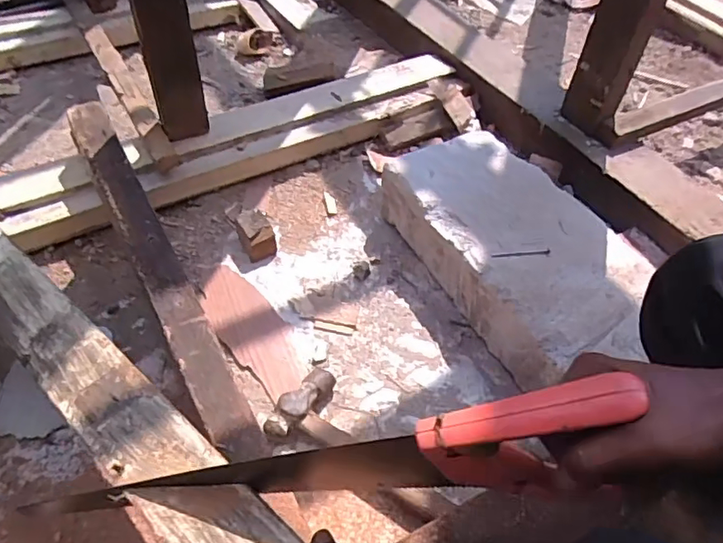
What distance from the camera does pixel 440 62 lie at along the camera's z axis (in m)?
1.01

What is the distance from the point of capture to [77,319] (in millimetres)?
518

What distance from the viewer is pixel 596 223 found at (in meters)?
0.70

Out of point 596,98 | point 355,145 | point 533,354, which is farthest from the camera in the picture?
point 355,145

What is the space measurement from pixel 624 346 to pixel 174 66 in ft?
2.16

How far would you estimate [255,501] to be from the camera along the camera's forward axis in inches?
15.81

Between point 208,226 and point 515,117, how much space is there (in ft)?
1.71

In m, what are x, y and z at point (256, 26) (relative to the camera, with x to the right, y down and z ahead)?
(-0.231, -0.540, 1.216)

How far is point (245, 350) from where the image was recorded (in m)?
0.67

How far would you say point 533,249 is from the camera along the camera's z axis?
26.12 inches

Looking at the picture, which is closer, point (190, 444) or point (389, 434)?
point (190, 444)

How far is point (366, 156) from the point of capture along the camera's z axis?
2.985 ft

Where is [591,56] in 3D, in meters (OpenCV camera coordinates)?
(0.341, -0.319, 0.816)

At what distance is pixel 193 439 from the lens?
435 mm

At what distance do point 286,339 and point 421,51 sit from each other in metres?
0.66

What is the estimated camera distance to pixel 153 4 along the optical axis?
0.68 meters

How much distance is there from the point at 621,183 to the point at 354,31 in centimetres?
67.7

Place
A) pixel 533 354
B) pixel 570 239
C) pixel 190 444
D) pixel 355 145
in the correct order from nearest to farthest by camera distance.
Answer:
pixel 190 444 < pixel 533 354 < pixel 570 239 < pixel 355 145

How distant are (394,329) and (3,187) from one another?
0.56 metres

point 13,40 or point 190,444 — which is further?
point 13,40

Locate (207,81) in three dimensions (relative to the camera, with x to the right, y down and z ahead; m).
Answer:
(-0.310, -0.382, 1.106)

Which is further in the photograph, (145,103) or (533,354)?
(145,103)

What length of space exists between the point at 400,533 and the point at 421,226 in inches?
14.61
